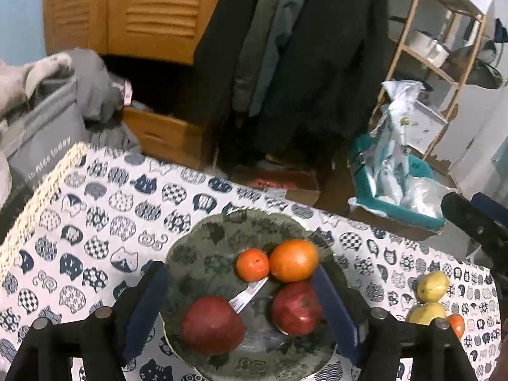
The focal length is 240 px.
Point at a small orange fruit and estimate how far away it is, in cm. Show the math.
Pixel: (292, 258)
Endpoints: (269, 265), (318, 256)
Apparent size = √((318 − 269)² + (265 − 256)²) = 50 px
True size ≈ 6.5 cm
Distance = focal length × true size ÷ apparent size = 240 × 6.5 ÷ 50 = 31.2 cm
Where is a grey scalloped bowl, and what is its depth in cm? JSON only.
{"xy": [271, 360], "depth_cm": 26.0}
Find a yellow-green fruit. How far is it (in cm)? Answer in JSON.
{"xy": [433, 285], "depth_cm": 31.1}
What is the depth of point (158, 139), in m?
0.811
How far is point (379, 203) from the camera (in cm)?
51.3
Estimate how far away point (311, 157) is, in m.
0.896
